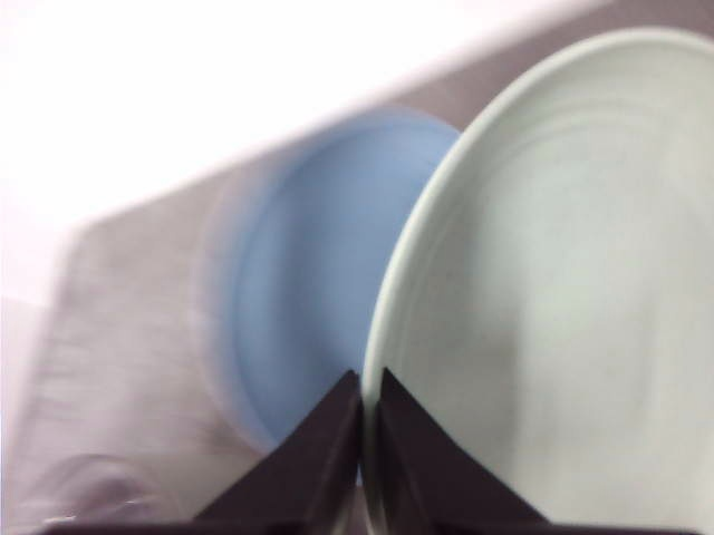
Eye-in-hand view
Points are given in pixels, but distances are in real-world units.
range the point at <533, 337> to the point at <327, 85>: 41.1 cm
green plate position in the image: <558, 313>
